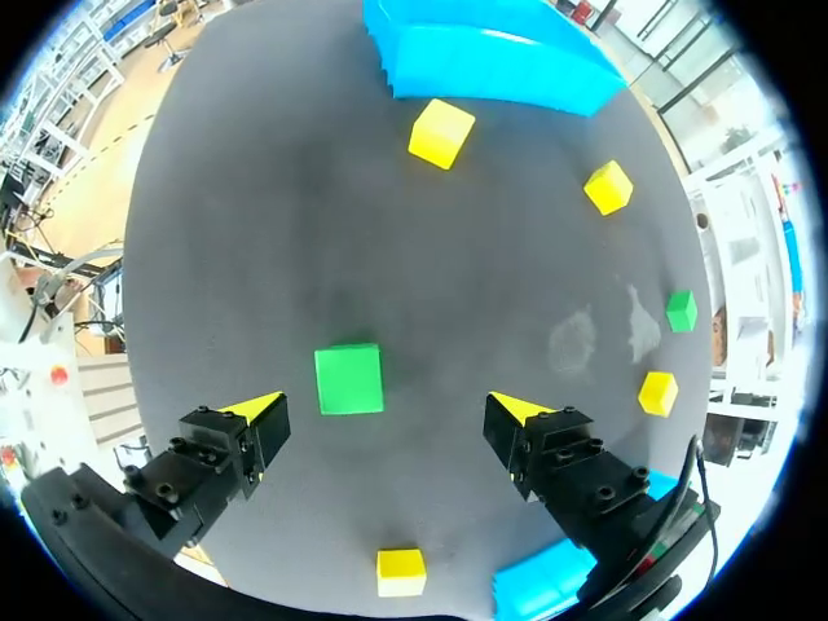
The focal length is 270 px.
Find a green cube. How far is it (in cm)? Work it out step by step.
Pixel: (351, 378)
Edges: (316, 382), (382, 377)
Size in the image = √((382 - 316)² + (382 - 377)²) = 66 px
Actual size ≈ 2.9 cm
Distance from the camera = focal length · actual size / size in the image = 270 · 2.9 / 66 = 11.9 cm
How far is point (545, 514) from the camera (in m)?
0.140
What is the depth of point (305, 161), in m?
0.155
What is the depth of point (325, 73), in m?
0.163
